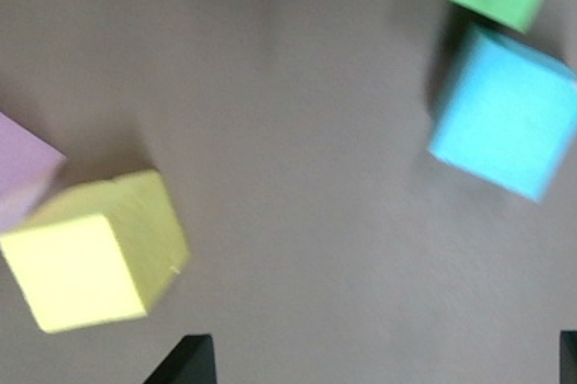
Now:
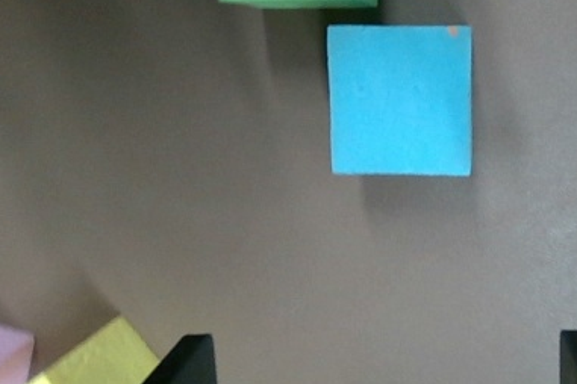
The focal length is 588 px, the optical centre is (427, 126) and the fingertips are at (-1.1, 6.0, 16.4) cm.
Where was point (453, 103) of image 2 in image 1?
[552, 143]
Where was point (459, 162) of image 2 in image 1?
[534, 189]
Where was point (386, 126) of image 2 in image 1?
[490, 135]
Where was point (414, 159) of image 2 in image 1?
[499, 169]
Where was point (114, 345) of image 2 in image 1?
[147, 194]
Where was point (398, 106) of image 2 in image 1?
[507, 125]
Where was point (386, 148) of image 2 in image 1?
[481, 151]
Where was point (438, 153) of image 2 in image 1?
[521, 174]
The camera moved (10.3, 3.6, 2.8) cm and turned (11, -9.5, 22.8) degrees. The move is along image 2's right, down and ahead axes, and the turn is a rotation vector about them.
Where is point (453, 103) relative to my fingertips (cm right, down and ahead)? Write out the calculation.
Same point in image 1: (552, 143)
Lens distortion: small
Without the rotation = (552, 143) rotated by (-11, 9.5, -22.8) degrees = (679, 185)
Parallax in x = 679 - 453 = 226 px
Pixels from centre = 679 - 427 = 252 px
Depth = (focal length × move right - pixels from centre × move ahead) / parallax = (588 × 10.3 - 252 × 2.8) / 226 = (6056.4 - 705.6) / 226 = 5350.8 / 226 = 23.7 cm
Right of the camera = (x - centre x) × depth / focal length = (453 - 427) × 23.7 / 588 = 1.0 cm
Down from the camera = (y - centre y) × depth / focal length = (103 - 126) × 23.7 / 588 = -0.9 cm
Offset = (right, down, depth) - fingertips = (1.0, -0.9, 23.7) - (-1.1, 6.0, 16.4) = (2.1, -6.9, 7.3) cm
Would closing now pinch that exact spot? no
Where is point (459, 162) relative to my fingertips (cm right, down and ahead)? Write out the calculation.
Same point in image 1: (534, 189)
Lens distortion: small
Without the rotation = (534, 189) rotated by (-11, 9.5, -22.8) degrees = (683, 239)
Parallax in x = 683 - 459 = 224 px
Pixels from centre = 683 - 427 = 256 px
Depth = (focal length × move right - pixels from centre × move ahead) / parallax = (588 × 10.3 - 256 × 2.8) / 224 = (6056.4 - 716.8) / 224 = 5339.6 / 224 = 23.8 cm
Right of the camera = (x - centre x) × depth / focal length = (459 - 427) × 23.8 / 588 = 1.3 cm
Down from the camera = (y - centre y) × depth / focal length = (162 - 126) × 23.8 / 588 = 1.5 cm
Offset = (right, down, depth) - fingertips = (1.3, 1.5, 23.8) - (-1.1, 6.0, 16.4) = (2.4, -4.5, 7.4) cm
Would closing now pinch that exact spot? no
